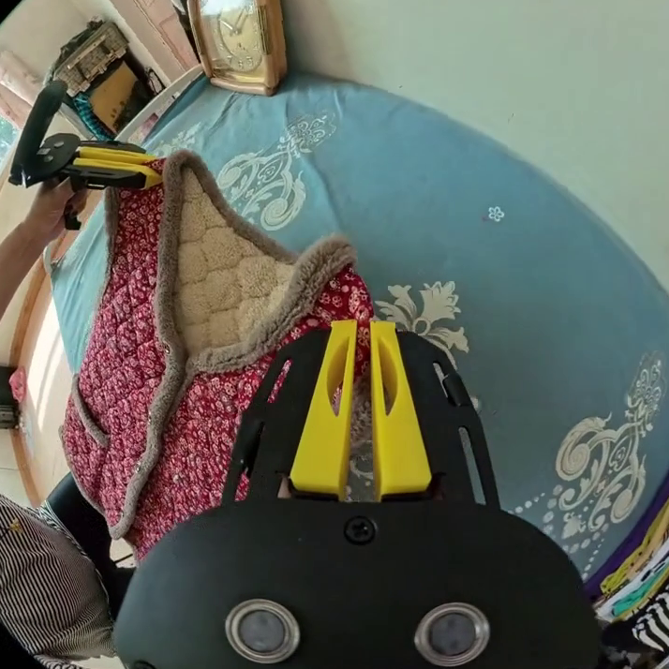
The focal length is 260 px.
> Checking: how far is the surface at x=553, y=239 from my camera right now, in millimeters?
253 mm
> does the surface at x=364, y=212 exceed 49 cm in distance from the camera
No
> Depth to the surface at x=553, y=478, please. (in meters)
0.209 m
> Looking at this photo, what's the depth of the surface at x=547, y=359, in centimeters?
24.0 cm
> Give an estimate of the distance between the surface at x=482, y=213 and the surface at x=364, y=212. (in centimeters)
16.0 cm
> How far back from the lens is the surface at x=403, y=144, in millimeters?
335 mm
